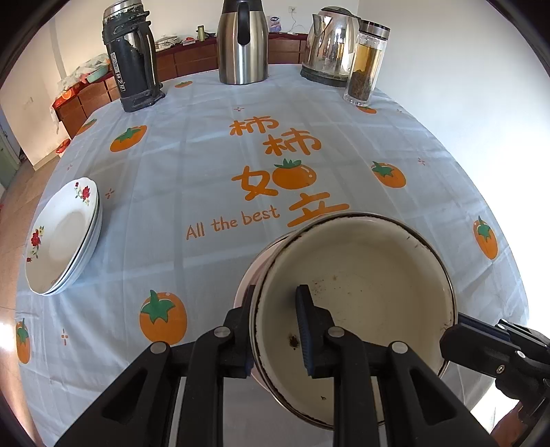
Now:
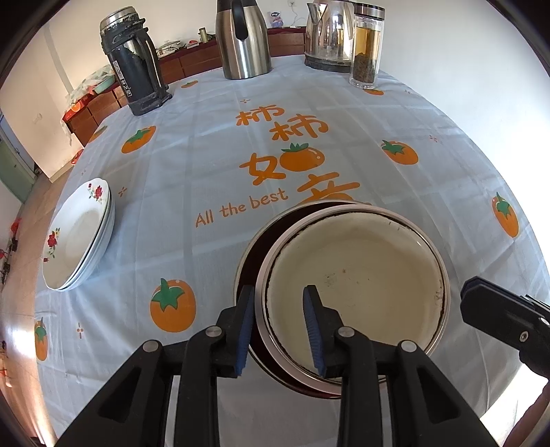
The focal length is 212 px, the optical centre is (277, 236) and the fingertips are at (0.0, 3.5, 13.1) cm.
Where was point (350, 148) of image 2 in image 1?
[341, 167]
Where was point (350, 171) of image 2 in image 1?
[339, 192]
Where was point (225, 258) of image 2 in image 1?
[217, 273]
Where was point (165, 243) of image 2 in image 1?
[155, 253]
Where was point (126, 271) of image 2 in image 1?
[113, 279]
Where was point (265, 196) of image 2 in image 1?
[257, 213]
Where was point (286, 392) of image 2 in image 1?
[278, 401]
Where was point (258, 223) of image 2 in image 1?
[249, 240]
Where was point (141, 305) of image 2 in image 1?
[130, 315]
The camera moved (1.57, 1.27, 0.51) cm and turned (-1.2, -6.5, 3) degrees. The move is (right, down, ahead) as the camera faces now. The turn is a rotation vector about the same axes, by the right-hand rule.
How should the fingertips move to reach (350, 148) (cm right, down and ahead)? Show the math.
Match in image 1: (341, 167)
Lens distortion: too large to triangulate
Depth: about 25.7 cm
Right of the camera: about 10.0 cm
Down from the camera: about -12.1 cm
Offset = (right, down, depth) - fingertips = (10.0, -12.1, 25.7) - (0.0, 3.5, 13.1) = (10.0, -15.6, 12.6) cm
Between the fingers? no
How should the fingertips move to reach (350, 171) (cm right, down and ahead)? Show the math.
Match in image 1: (339, 192)
Lens distortion: too large to triangulate
Depth: about 23.6 cm
Right of the camera: about 8.8 cm
Down from the camera: about -7.9 cm
Offset = (right, down, depth) - fingertips = (8.8, -7.9, 23.6) - (0.0, 3.5, 13.1) = (8.8, -11.4, 10.5) cm
Between the fingers? no
